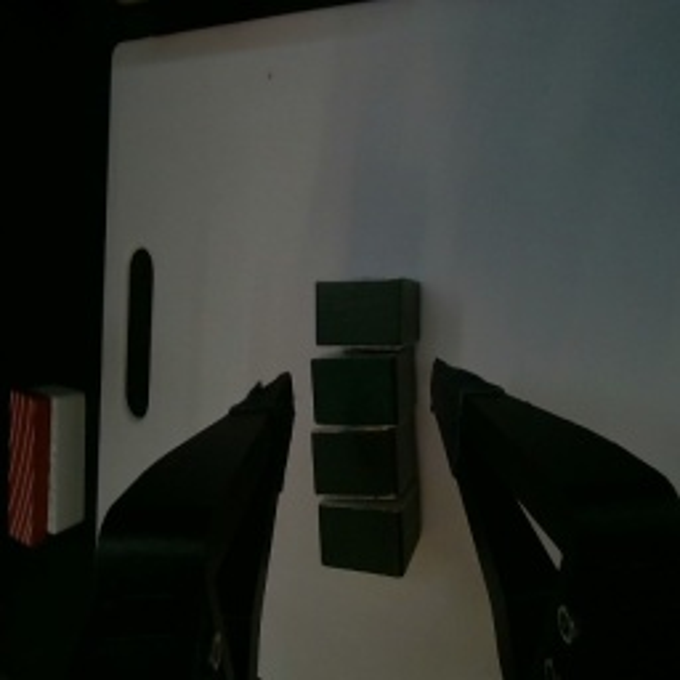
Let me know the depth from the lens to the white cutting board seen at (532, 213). Somewhere near 17.0 cm.
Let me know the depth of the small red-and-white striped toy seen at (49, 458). Somewhere near 25.1 cm.
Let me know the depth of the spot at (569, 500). Somewhere near 7.2 cm.
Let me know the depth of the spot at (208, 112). Somewhere near 22.9 cm.
